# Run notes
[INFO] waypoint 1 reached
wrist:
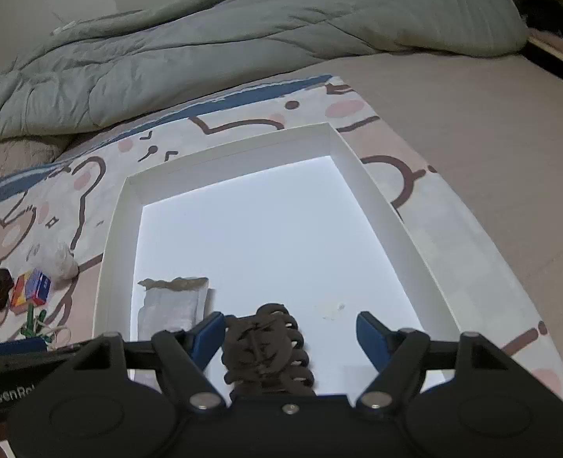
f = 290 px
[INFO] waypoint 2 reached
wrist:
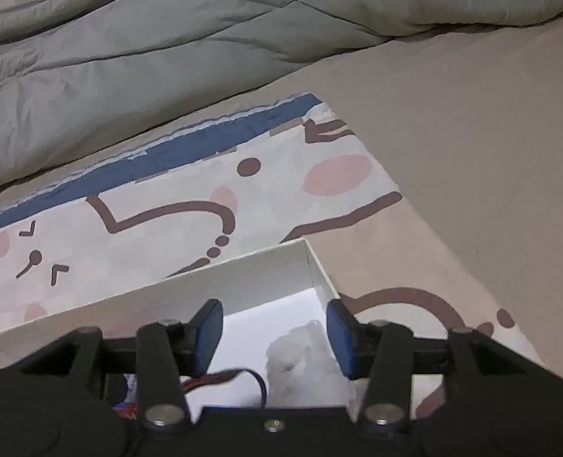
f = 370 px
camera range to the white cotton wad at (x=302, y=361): 22.8 cm
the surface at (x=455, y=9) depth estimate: 54.5 cm
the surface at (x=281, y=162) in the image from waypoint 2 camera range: 37.0 cm
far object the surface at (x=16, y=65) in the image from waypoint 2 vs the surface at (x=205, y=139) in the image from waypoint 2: the surface at (x=16, y=65) in the image from waypoint 2
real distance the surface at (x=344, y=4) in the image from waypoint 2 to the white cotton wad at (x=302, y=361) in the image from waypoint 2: 53.9 cm
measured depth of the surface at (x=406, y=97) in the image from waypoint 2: 45.3 cm
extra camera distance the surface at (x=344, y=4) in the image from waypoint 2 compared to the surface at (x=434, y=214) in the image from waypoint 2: 21.2 cm
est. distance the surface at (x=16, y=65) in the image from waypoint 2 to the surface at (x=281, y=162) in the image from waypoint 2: 56.1 cm
